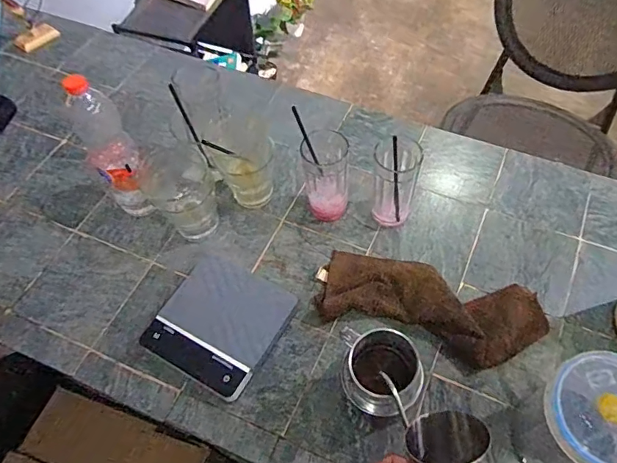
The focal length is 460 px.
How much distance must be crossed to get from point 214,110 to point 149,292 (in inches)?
11.67

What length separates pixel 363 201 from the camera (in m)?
0.780

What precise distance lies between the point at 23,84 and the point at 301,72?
1749 mm

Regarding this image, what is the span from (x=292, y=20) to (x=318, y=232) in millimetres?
2267

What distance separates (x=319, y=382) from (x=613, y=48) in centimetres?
101.4

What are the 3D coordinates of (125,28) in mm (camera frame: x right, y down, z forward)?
(-564, -630, 1530)

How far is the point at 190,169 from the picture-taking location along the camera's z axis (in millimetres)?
760

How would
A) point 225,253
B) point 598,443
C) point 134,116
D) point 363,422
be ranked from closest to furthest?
point 598,443
point 363,422
point 225,253
point 134,116

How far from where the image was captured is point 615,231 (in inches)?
27.68

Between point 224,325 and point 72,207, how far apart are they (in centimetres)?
36.8

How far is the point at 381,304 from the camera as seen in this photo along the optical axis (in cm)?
65.3

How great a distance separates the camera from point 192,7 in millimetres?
1611

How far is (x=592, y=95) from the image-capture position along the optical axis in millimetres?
1156

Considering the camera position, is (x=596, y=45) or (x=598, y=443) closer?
(x=598, y=443)

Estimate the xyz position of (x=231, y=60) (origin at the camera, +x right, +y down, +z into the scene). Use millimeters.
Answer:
(-302, -676, 1913)

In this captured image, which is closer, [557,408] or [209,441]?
[557,408]

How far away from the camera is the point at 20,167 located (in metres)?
0.883

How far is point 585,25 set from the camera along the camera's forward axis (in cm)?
104.7

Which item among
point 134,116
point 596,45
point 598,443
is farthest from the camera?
point 596,45

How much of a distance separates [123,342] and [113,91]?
54.3cm

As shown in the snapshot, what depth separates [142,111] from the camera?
3.164ft

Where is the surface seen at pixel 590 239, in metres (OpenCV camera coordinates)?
(0.448, 0.013, 0.705)

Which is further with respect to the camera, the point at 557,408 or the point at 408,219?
the point at 408,219
